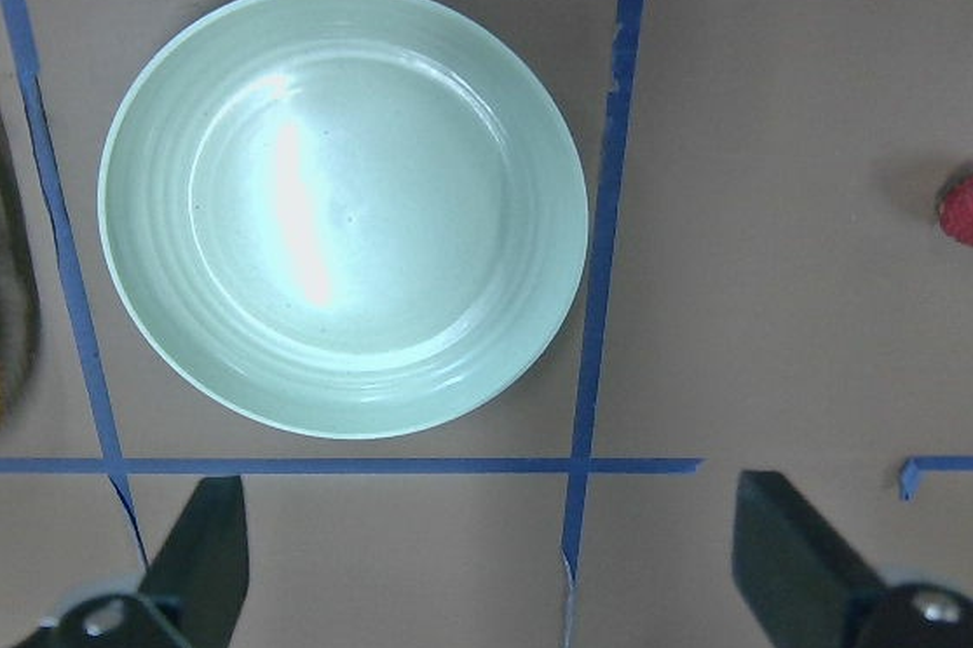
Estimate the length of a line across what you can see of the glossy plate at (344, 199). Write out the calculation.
Actual size ≈ 19.2 cm
Opposite edges: (100, 210), (586, 210)
Size in pixels = 586 - 100 = 486 px
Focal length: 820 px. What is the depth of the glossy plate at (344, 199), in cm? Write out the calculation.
Distance = focal length · actual size / size in pixels = 820 · 19.2 / 486 = 32.4 cm
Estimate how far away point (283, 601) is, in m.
0.458
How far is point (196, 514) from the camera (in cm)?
12.6
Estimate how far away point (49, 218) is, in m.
0.351
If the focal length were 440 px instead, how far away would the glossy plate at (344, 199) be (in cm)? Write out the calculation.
Distance = focal length · actual size / size in pixels = 440 · 19.2 / 486 = 17.4 cm
